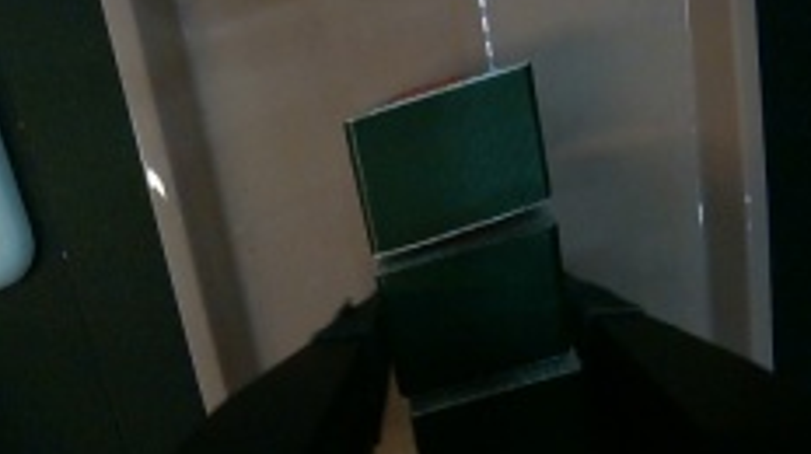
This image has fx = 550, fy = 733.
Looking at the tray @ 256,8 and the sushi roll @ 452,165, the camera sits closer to the sushi roll.
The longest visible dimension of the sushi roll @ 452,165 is 3.7 centimetres.
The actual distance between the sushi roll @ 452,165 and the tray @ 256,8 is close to 6.9 centimetres.
